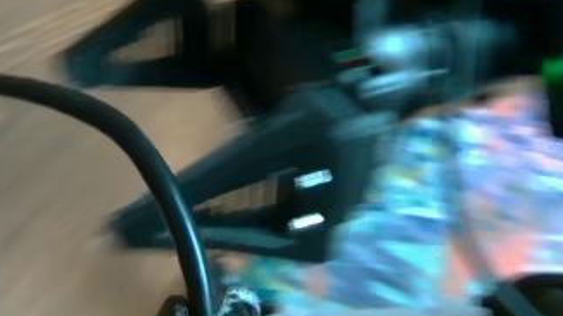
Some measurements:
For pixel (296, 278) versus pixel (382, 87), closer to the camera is pixel (382, 87).
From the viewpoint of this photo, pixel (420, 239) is 1166 millimetres away.
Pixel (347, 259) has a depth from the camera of 1259 millimetres.
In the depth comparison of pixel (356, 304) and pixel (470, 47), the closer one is pixel (470, 47).
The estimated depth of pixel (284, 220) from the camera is 201 millimetres.
